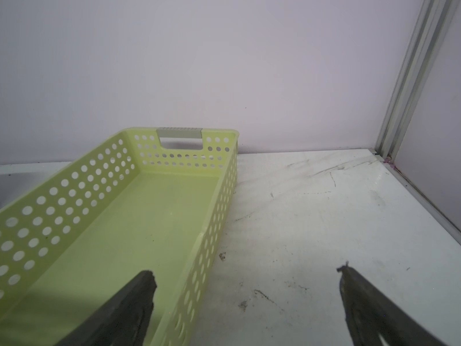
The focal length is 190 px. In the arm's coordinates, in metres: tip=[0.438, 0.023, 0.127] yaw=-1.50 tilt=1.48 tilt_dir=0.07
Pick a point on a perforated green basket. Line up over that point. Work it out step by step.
Perforated green basket: pixel (60, 195)
Where the gripper would land: below the picture
Gap right in the picture ≈ -0.229 m
Gap up in the picture ≈ 0.137 m
Picture right, in the arm's axes = (cos(yaw), sin(yaw)) = (cos(-1.50), sin(-1.50)) = (0.071, -0.997)
Picture up, in the arm's axes = (-sin(yaw), cos(yaw)) = (0.997, 0.071)
Move = gap right × picture right + gap up × picture up = -0.229 × (0.071, -0.997) + 0.137 × (0.997, 0.071) = (0.120, 0.238) m
Target = tip + move = (0.438, 0.023) + (0.120, 0.238) = (0.558, 0.261) m
Length of the move = √(0.120² + 0.238²) = 0.267 m
Lined up before the move (within 0.02 m)? 0.267 ≥ 0.02, so no
